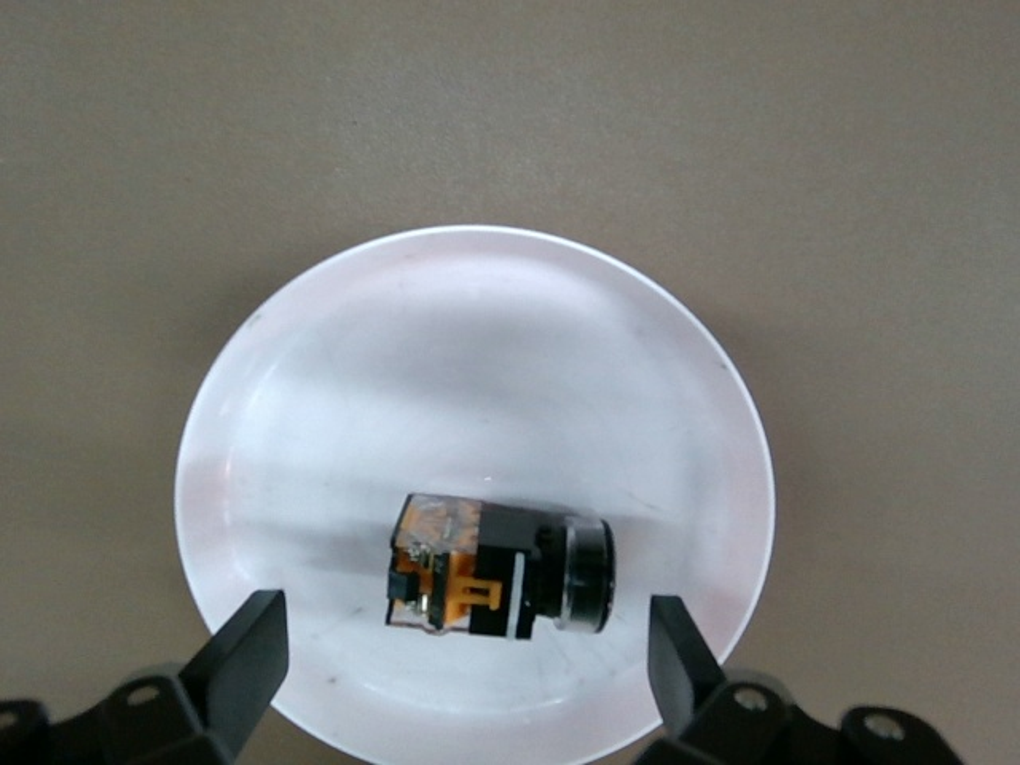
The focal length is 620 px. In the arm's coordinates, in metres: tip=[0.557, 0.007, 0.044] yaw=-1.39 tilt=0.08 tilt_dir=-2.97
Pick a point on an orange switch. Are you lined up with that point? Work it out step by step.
Orange switch: pixel (494, 576)
Where the gripper would land: (475, 585)
Error right in the image ≈ 0.006 m
Error up in the image ≈ 0.003 m
Image right, in the arm's axes = (cos(yaw), sin(yaw)) = (cos(-1.39), sin(-1.39)) = (0.180, -0.984)
Image up, in the arm's axes = (-sin(yaw), cos(yaw)) = (0.984, 0.180)
Move = error right · image right + error up · image up = 0.006 · (0.180, -0.984) + 0.003 · (0.984, 0.180) = (0.004, -0.005) m
Target = tip + move = (0.557, 0.007) + (0.004, -0.005) = (0.561, 0.002) m
Distance to move = √(0.004² + (-0.005)²) = 0.006 m
Lined up (within 0.02 m)? 0.006 < 0.02, so yes
